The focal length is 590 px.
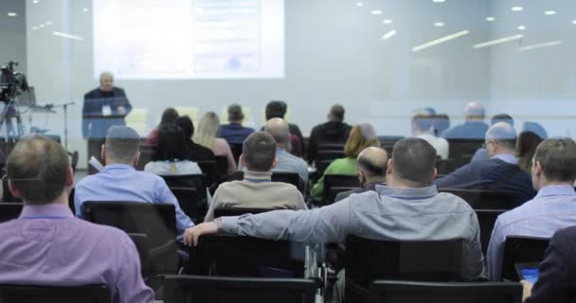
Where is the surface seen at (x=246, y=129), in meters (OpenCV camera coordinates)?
(-0.45, -0.25, 6.48)

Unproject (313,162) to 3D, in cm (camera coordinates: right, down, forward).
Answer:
(30, 13, 711)

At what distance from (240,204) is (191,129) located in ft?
8.27

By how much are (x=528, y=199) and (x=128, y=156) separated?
2379 millimetres

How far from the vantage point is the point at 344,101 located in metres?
9.96

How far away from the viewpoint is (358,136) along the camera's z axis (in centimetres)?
450

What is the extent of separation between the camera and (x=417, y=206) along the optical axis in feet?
6.89

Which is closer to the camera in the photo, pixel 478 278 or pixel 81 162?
pixel 478 278

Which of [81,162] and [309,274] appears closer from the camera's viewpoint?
[309,274]

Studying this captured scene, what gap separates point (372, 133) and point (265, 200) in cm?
205

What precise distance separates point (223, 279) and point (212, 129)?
163 inches

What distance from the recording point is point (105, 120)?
8203 millimetres

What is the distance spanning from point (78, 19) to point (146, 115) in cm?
177

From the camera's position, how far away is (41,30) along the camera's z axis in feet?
27.4

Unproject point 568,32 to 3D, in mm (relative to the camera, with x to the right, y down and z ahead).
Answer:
(3717, -1573, 7793)

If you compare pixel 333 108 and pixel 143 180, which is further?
pixel 333 108

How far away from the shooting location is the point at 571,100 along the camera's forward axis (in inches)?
305

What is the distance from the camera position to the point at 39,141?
173 cm

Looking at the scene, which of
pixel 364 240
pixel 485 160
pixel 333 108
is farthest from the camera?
pixel 333 108

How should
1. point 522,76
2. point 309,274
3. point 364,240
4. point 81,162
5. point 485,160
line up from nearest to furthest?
point 364,240
point 309,274
point 485,160
point 81,162
point 522,76

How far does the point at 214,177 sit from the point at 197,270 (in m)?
2.71

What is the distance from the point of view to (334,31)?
9.75m

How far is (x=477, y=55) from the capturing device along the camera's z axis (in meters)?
9.61
